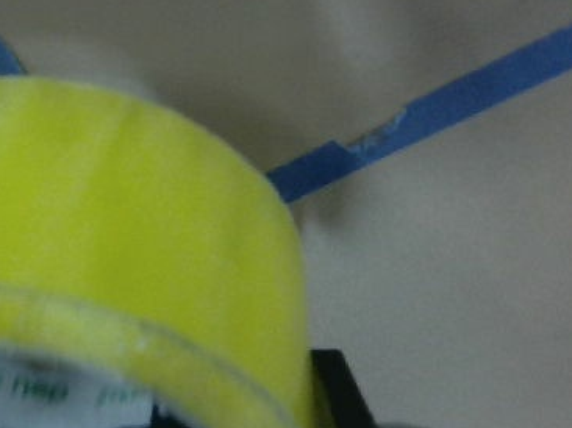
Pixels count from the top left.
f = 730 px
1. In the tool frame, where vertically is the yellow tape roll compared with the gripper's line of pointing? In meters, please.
Up by 0.051 m.
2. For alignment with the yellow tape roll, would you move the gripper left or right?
Left.
